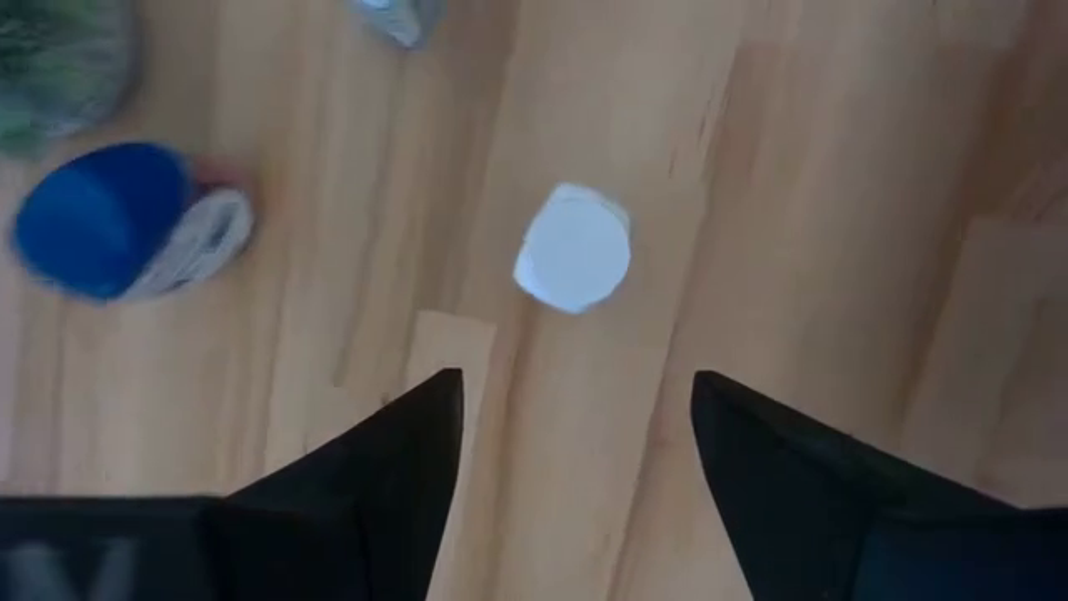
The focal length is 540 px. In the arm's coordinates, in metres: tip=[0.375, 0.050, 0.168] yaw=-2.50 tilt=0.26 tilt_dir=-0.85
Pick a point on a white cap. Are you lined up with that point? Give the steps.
White cap: pixel (573, 264)
Spot straight below the gripper: (565, 313)
Gap right in the picture ≈ 0.001 m
Gap up in the picture ≈ 0.027 m
Picture right, in the arm's axes = (cos(yaw), sin(yaw)) = (cos(-2.50), sin(-2.50)) = (-0.801, -0.598)
Picture up, in the arm's axes = (-sin(yaw), cos(yaw)) = (0.598, -0.801)
Move = gap right × picture right + gap up × picture up = 0.001 × (-0.801, -0.598) + 0.027 × (0.598, -0.801) = (0.015, -0.022) m
Target = tip + move = (0.375, 0.050) + (0.015, -0.022) = (0.390, 0.028) m
Length of the move = √(0.015² + (-0.022)²) = 0.027 m
Lined up (within 0.02 m)? 0.027 ≥ 0.02, so no
